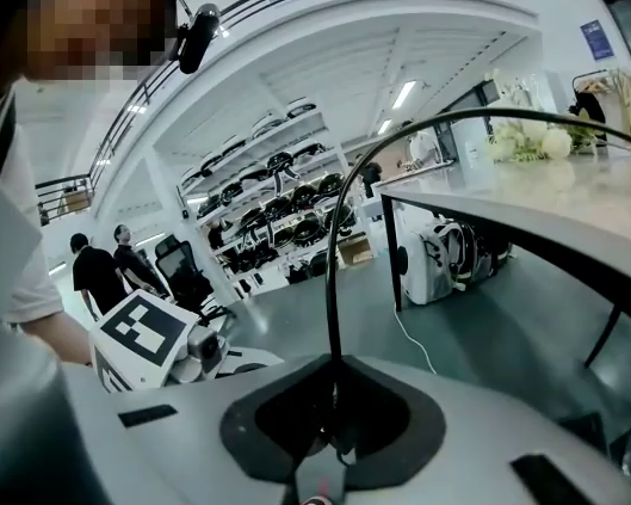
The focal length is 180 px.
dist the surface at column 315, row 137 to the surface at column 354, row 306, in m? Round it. 1.9
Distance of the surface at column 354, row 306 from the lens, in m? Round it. 1.2
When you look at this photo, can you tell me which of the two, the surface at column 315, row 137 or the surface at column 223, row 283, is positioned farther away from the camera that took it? surface at column 223, row 283
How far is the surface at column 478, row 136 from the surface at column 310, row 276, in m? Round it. 4.6
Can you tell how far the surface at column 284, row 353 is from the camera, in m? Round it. 1.1
